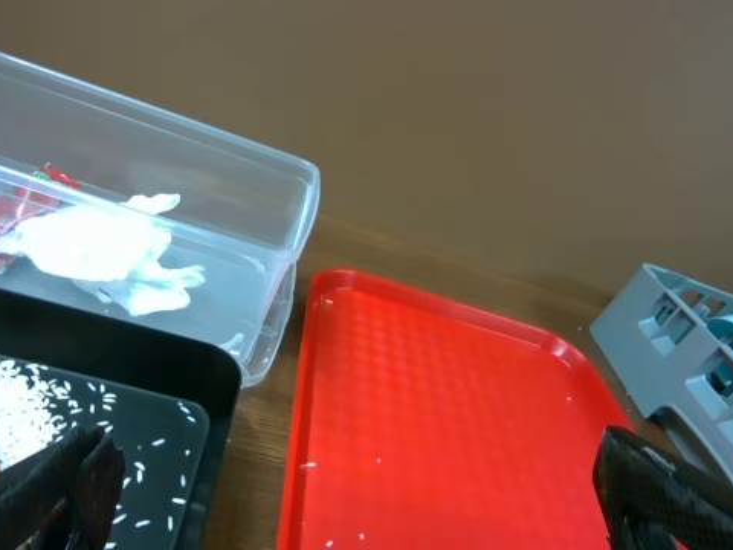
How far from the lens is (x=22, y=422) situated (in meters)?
0.25

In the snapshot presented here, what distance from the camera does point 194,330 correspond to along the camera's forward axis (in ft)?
1.13

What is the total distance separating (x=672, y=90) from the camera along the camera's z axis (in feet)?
1.81

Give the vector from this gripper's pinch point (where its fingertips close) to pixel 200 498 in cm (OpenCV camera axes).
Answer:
(-7.8, 7.5, 14.4)

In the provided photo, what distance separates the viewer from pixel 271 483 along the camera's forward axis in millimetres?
279

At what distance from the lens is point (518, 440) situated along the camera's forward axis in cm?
38.4

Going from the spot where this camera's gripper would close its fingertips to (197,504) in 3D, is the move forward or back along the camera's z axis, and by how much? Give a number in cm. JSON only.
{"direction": "forward", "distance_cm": 14.5}

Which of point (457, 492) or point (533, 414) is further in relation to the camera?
point (533, 414)

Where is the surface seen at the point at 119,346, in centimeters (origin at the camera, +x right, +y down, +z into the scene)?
(-14.3, 4.1, 28.4)

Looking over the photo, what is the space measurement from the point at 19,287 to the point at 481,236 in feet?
1.63

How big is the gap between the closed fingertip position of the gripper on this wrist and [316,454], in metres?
0.22

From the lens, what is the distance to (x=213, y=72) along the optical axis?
0.53 m

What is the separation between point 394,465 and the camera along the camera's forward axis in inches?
12.55

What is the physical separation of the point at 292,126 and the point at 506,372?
1.153 ft

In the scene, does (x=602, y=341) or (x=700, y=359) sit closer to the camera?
(x=700, y=359)

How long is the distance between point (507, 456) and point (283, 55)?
44.5 cm

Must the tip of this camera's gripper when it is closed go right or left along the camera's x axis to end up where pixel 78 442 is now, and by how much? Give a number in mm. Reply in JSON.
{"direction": "left", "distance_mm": 46}

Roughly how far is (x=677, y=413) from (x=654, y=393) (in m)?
0.04

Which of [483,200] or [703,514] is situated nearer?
[703,514]

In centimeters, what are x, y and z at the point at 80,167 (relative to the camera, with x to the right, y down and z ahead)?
(-25.4, -9.6, 43.3)

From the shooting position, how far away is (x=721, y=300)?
0.60 metres

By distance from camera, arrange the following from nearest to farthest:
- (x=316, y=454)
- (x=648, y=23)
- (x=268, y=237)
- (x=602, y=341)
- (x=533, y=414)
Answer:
(x=316, y=454) → (x=533, y=414) → (x=268, y=237) → (x=648, y=23) → (x=602, y=341)

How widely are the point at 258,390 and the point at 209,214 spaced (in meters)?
0.20

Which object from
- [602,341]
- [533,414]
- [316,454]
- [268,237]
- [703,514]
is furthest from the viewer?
[602,341]

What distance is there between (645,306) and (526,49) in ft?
1.00

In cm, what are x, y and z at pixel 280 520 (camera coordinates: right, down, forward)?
(-4.4, 12.4, 24.8)

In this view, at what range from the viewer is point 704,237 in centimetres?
64.3
